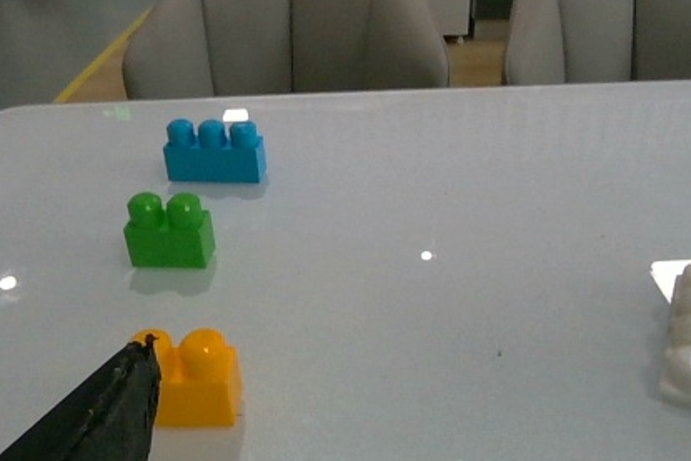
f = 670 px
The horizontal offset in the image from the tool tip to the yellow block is 0.097 m to the left.
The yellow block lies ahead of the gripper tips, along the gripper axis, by 0.199 m.
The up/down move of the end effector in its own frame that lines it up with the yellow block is 0.218 m down.
